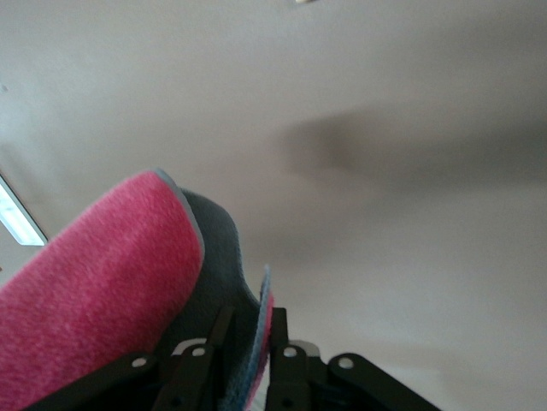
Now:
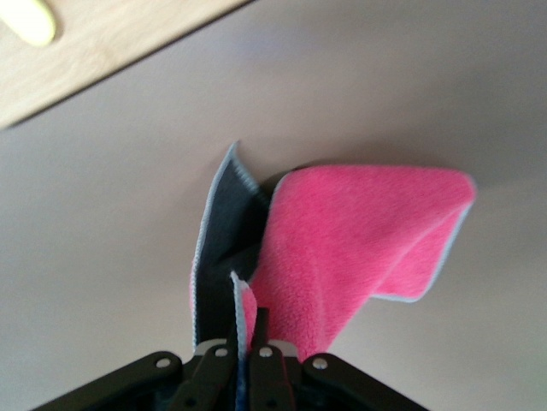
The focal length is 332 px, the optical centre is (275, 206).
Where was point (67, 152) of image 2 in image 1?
[347, 24]
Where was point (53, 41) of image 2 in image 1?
out of view
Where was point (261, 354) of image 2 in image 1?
on the gripper
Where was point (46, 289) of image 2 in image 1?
[273, 147]
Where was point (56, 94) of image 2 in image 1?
out of view
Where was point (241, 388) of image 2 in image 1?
on the gripper
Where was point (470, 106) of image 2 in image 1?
out of view
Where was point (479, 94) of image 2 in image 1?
out of view
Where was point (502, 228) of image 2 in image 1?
out of view
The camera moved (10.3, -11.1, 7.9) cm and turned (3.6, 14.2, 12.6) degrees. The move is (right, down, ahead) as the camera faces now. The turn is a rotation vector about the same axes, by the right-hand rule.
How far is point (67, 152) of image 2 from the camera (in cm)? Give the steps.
Same point in image 1: (347, 24)
Lens distortion: small
Without the rotation = (347, 24) rotated by (-3.6, -14.2, -12.6) degrees = (226, 50)
Disparity in x = 226 − 67 = 159 px
Pixels from centre = 226 − 275 = -49 px
Depth = (focal length × move right − pixels from centre × move ahead) / disparity = (332 × 10.3 − (-49) × 7.9) / 159 = (3419.6 − (-387.1)) / 159 = 3806.7 / 159 = 23.9 cm
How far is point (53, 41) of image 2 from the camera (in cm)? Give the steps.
Same point in image 1: out of view, so can't triangulate
Depth ≈ 18.6 cm
